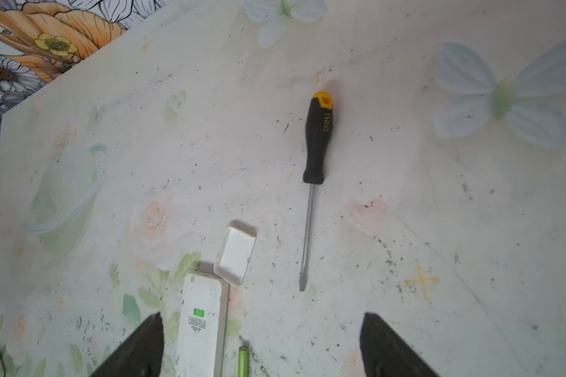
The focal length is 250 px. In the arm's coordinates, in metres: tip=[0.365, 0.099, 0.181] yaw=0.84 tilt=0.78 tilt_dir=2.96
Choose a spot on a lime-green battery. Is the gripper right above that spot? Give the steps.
Lime-green battery: pixel (242, 366)
Going straight down, the gripper lands at: (341, 267)
Offset right in the picture ≈ -0.104 m
Offset up in the picture ≈ -0.098 m
Picture right, in the arm's axes = (cos(yaw), sin(yaw)) = (cos(0.84), sin(0.84)) = (0.667, 0.745)
Picture up, in the arm's axes = (-sin(yaw), cos(yaw)) = (-0.745, 0.667)
Move = offset right × picture right + offset up × picture up = -0.104 × (0.667, 0.745) + (-0.098) × (-0.745, 0.667) = (0.004, -0.143) m
New position = tip + move = (0.365, 0.099) + (0.004, -0.143) = (0.369, -0.044) m
Length of the move = √(0.004² + (-0.143)²) = 0.143 m
Lined up (within 0.02 m)? 0.143 ≥ 0.02, so no
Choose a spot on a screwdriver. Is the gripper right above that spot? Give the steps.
Screwdriver: pixel (318, 126)
Going straight down, the gripper lands at: (341, 267)
Offset right in the picture ≈ -0.011 m
Offset up in the picture ≈ 0.127 m
Picture right, in the arm's axes = (cos(yaw), sin(yaw)) = (cos(0.84), sin(0.84)) = (0.667, 0.745)
Picture up, in the arm's axes = (-sin(yaw), cos(yaw)) = (-0.745, 0.667)
Move = offset right × picture right + offset up × picture up = -0.011 × (0.667, 0.745) + 0.127 × (-0.745, 0.667) = (-0.102, 0.077) m
New position = tip + move = (0.365, 0.099) + (-0.102, 0.077) = (0.263, 0.176) m
Length of the move = √((-0.102)² + 0.077²) = 0.128 m
Lined up (within 0.02 m)? 0.128 ≥ 0.02, so no
